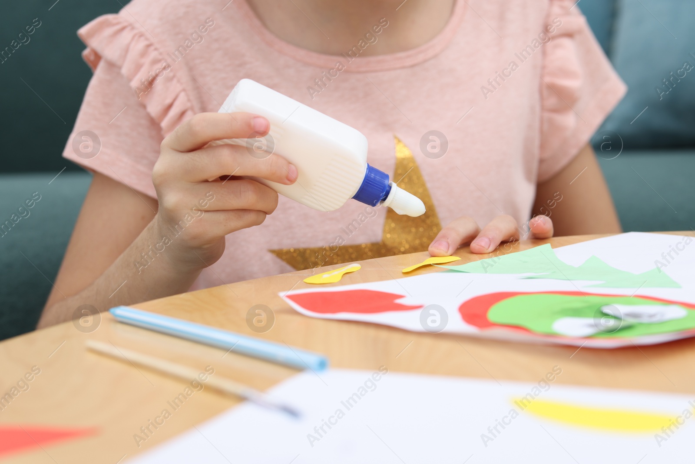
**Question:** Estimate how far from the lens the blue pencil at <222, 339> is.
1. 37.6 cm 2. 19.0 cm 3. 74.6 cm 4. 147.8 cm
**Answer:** 1

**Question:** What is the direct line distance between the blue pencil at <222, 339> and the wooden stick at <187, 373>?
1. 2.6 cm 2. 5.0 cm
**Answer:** 1

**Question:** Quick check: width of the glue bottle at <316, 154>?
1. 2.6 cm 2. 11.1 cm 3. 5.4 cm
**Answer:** 3

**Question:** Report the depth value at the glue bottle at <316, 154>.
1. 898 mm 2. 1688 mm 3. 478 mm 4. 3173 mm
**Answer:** 3

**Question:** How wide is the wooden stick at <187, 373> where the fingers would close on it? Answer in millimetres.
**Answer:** 6 mm

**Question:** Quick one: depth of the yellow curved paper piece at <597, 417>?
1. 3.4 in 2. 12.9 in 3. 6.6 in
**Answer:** 2

